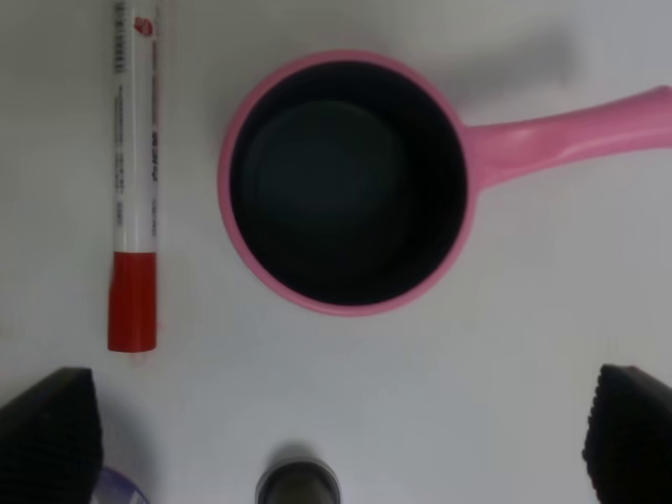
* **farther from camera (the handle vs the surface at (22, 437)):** the handle
